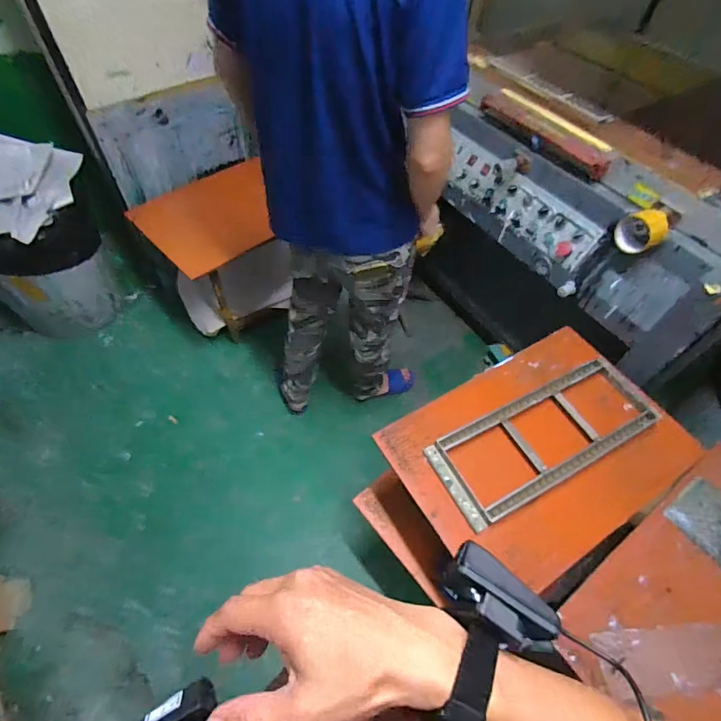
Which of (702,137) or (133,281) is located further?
(133,281)

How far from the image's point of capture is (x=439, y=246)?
176.3 centimetres

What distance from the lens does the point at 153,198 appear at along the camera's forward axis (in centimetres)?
162.8

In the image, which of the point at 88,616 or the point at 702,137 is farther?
the point at 702,137

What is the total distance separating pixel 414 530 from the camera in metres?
1.051

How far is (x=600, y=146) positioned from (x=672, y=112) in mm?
853

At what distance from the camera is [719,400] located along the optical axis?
133.2cm

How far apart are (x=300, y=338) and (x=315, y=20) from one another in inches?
35.60

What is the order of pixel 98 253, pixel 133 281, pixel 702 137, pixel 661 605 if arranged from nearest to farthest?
pixel 661 605, pixel 702 137, pixel 98 253, pixel 133 281

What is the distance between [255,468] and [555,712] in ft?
4.738

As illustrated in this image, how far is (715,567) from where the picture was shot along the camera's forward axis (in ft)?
2.716

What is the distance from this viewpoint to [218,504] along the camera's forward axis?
1502 mm

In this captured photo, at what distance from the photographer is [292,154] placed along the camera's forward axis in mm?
809

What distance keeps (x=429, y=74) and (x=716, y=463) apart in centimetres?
105.0

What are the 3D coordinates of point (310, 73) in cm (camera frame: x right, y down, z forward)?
(-7.8, -44.7, 65.0)

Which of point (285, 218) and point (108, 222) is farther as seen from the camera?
point (108, 222)

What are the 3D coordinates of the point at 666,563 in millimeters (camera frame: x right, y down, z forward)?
(609, 403, 829)

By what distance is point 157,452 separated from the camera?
5.212 feet

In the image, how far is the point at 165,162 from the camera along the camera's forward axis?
1.591m

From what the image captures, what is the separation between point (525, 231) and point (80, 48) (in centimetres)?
143.9

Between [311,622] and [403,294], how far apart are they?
0.925 metres

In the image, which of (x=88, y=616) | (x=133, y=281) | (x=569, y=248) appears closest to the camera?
(x=569, y=248)

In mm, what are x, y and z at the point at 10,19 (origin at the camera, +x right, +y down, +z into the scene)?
(-1241, -1210, 1477)
